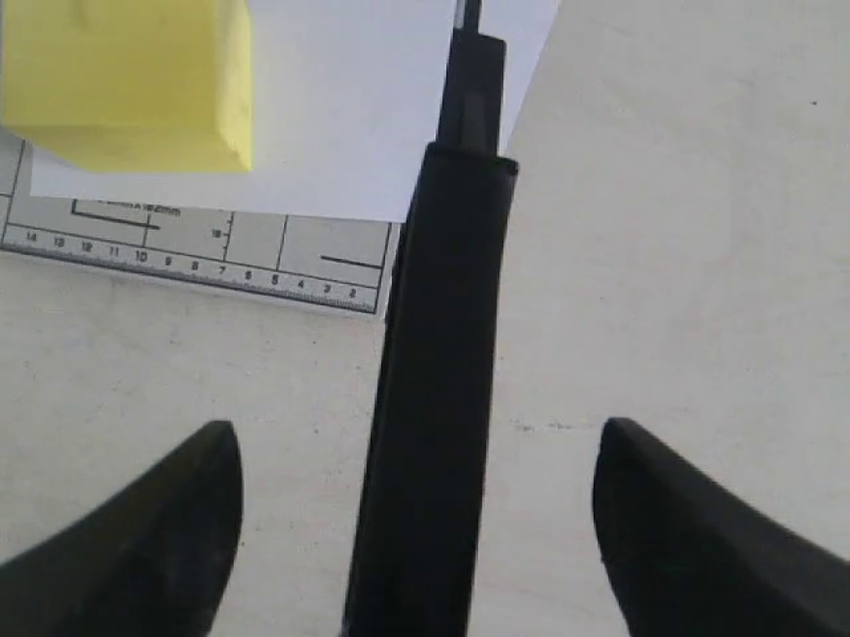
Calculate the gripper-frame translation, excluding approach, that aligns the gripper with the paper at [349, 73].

0.026 metres left, 0.062 metres up

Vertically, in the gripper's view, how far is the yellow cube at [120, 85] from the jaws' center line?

0.061 metres up

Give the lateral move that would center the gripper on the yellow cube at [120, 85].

0.085 metres left

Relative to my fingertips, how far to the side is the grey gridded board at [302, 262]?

0.044 metres left

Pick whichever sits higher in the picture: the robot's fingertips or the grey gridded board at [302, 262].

the grey gridded board at [302, 262]

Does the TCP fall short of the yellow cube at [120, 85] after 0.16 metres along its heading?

nope

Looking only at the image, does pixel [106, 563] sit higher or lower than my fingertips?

lower

